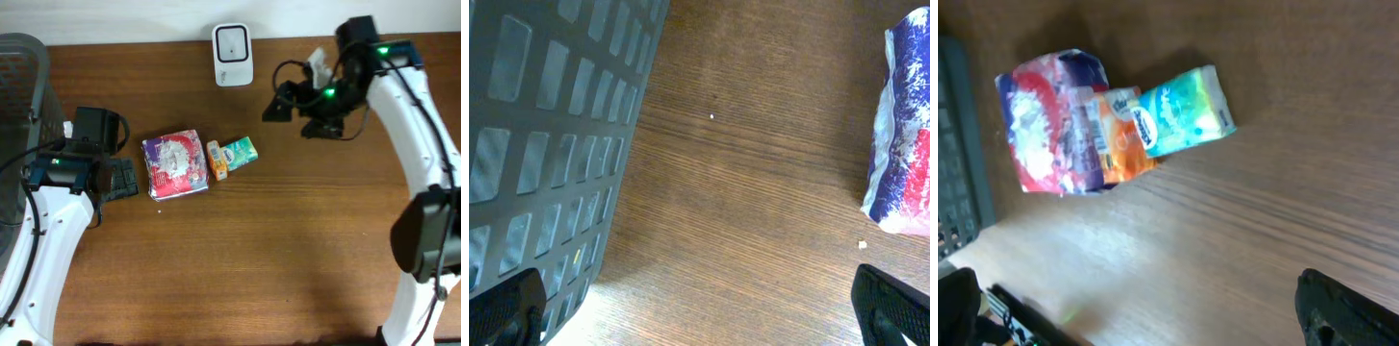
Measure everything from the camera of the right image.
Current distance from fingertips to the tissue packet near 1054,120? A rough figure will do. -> 0.22 m
